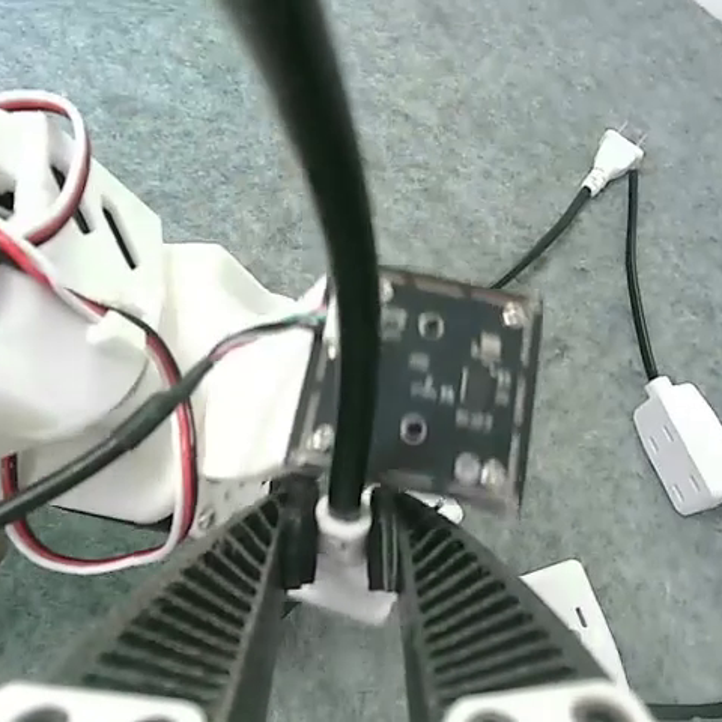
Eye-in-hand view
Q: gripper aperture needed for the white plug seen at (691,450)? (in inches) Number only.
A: 1.3
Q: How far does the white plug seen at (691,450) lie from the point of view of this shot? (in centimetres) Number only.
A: 27.6
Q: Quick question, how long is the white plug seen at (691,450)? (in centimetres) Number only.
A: 5.6
